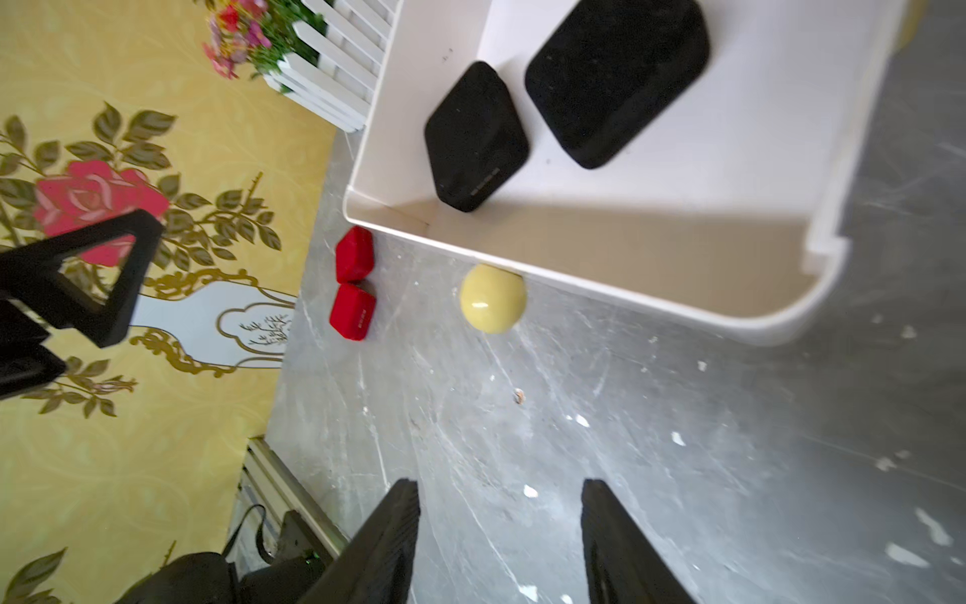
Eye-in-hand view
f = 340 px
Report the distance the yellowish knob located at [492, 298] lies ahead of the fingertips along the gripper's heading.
0.058 metres
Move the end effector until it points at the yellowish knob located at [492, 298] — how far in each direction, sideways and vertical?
left 0.001 metres, then up 0.030 metres
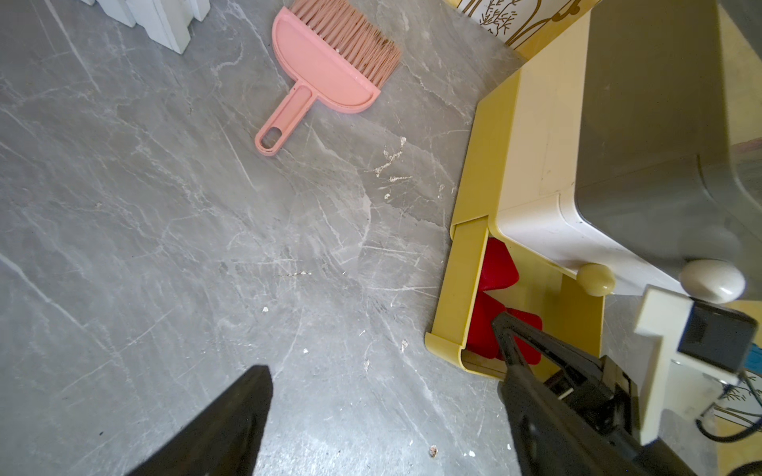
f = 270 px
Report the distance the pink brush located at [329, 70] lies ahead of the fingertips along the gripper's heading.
0.260 metres
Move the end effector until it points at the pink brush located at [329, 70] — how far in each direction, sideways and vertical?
left 0.057 metres, then up 0.103 metres
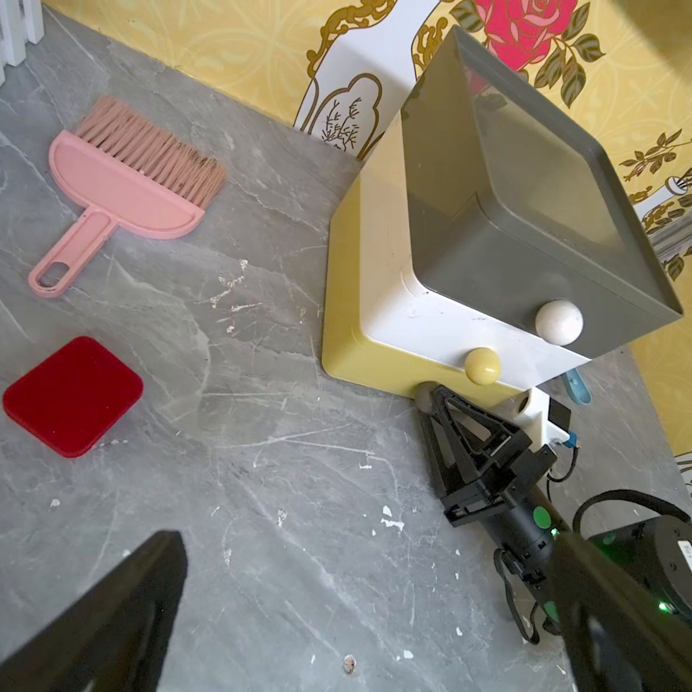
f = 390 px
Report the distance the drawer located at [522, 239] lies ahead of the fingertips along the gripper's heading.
0.152 metres
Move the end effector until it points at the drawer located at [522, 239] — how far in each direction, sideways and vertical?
right 0.090 metres, then up 0.036 metres
